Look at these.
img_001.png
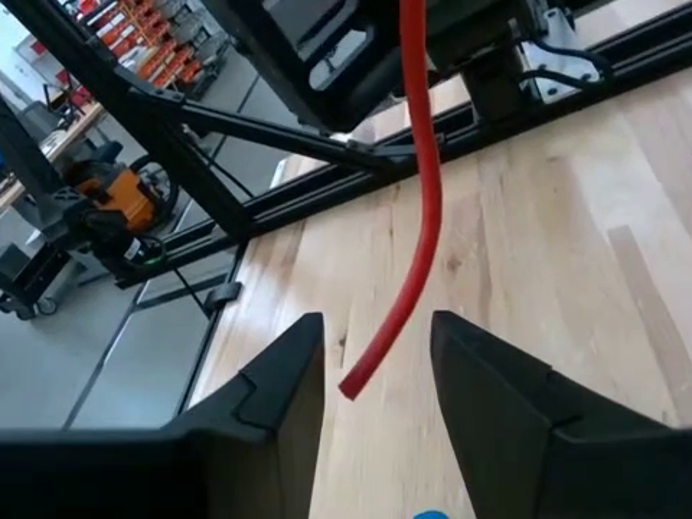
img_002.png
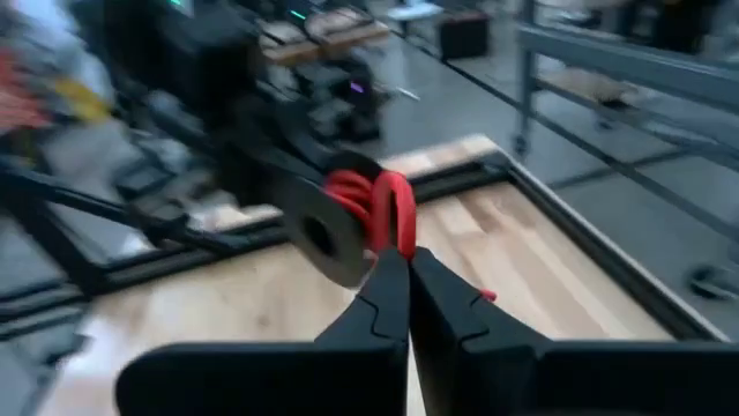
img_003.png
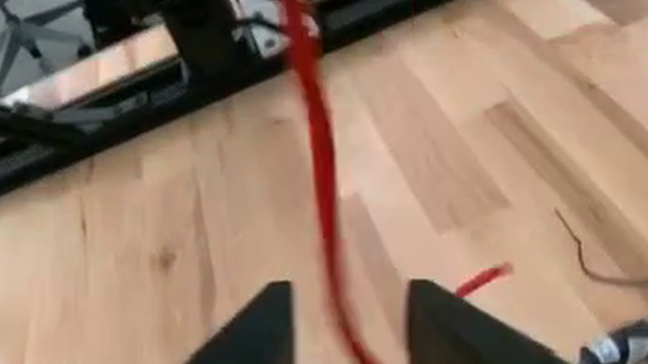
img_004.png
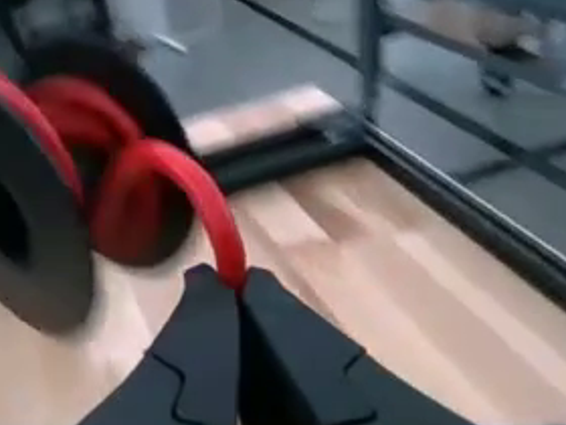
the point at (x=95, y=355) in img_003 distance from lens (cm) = 34
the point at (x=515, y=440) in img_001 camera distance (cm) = 7
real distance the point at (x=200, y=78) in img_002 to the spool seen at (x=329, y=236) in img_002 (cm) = 13
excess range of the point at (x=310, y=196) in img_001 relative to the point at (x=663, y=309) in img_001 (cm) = 30
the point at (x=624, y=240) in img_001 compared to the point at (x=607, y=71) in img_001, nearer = point at (x=624, y=240) in img_001
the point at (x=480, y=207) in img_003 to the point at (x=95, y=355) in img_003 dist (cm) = 24
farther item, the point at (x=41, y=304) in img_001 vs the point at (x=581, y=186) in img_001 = point at (x=41, y=304) in img_001
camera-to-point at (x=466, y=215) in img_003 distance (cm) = 34
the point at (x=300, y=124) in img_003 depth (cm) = 44
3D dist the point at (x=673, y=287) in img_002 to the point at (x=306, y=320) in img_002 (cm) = 142
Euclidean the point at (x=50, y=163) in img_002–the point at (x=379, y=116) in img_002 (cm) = 316
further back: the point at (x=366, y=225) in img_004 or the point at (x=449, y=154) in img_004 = point at (x=449, y=154) in img_004
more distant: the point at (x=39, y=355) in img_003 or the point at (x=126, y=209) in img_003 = point at (x=126, y=209) in img_003
